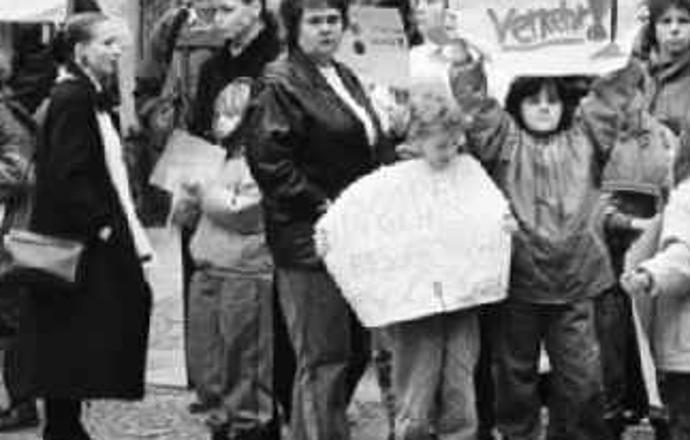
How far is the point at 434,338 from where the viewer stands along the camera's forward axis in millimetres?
11774

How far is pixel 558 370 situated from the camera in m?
12.2

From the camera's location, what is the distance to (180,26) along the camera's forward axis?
52.2 ft

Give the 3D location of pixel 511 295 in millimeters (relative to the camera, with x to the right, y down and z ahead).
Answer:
(531, 242, 12055)

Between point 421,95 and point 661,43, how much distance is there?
2.03 m

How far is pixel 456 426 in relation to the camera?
38.7ft

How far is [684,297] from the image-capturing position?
11571mm

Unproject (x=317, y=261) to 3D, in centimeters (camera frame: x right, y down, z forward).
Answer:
(-9, 13, 1196)

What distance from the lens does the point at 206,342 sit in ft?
43.4

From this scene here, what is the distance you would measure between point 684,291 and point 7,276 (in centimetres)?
274

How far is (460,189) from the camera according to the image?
11.8m

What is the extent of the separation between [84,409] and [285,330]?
1.57 meters

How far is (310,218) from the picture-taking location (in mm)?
11995

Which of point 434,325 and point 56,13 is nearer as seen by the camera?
point 434,325

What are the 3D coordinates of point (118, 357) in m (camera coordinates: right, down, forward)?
(-0.79, 0.48, 13.12)

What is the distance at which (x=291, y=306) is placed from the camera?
12.1 meters

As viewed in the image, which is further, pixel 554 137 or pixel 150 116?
pixel 150 116

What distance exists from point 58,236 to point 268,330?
856 mm

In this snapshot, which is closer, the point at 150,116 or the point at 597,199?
the point at 597,199

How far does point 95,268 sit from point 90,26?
849 mm

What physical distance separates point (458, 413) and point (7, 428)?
275cm
